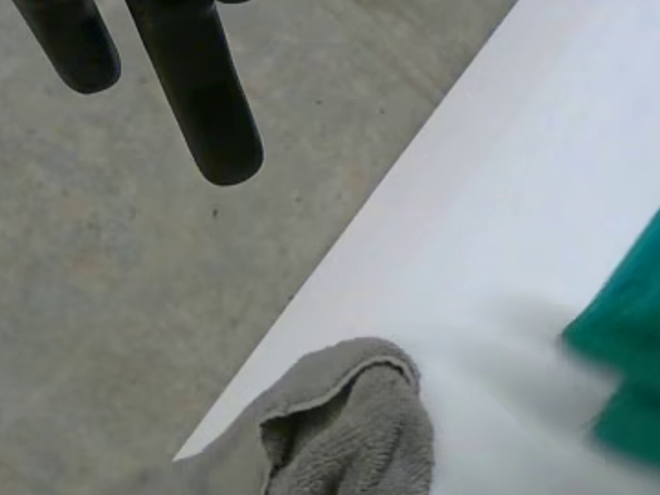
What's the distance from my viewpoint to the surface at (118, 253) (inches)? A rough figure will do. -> 24 inches
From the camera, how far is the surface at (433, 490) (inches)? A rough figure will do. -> 12 inches
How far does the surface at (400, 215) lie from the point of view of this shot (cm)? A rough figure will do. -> 55 centimetres
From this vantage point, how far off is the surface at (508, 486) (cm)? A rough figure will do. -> 26 centimetres
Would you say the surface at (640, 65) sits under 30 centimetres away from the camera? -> Nope
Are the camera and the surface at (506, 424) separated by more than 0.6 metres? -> Nope
